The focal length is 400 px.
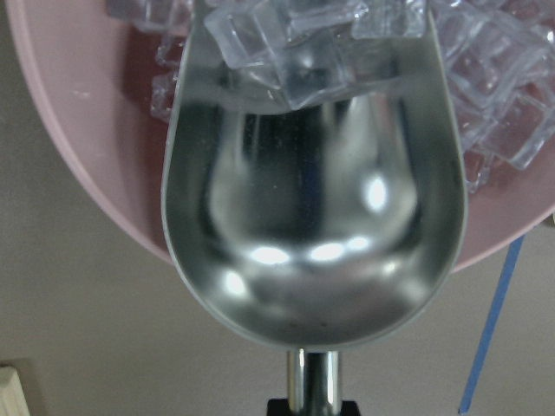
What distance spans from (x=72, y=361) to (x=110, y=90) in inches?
7.77

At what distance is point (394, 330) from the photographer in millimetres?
131

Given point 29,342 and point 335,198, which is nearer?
point 335,198

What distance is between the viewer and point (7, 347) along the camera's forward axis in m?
0.242

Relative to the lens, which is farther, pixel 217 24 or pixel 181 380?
pixel 181 380

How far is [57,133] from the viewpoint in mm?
110

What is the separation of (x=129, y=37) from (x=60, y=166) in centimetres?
9.5

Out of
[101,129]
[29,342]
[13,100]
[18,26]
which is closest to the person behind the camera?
[18,26]

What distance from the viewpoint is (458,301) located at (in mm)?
301

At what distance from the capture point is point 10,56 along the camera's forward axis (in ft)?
0.593

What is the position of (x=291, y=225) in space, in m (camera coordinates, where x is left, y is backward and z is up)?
(-0.005, -0.147, -0.007)

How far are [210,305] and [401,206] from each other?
7.9cm

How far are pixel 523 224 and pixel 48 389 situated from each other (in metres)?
0.291

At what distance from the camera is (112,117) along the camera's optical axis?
135 mm

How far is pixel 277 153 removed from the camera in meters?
0.154

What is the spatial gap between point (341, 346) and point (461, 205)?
6.8cm

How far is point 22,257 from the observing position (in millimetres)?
220

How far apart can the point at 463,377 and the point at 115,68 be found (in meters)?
0.350

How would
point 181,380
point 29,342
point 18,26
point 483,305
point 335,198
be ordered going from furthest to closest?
point 483,305, point 181,380, point 29,342, point 335,198, point 18,26

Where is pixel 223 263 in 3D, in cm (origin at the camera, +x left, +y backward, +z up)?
(1.9, -13.9, -2.0)

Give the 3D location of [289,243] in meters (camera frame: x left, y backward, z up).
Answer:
(-0.004, -0.145, -0.013)

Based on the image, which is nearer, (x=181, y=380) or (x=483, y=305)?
(x=181, y=380)

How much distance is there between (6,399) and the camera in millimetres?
239
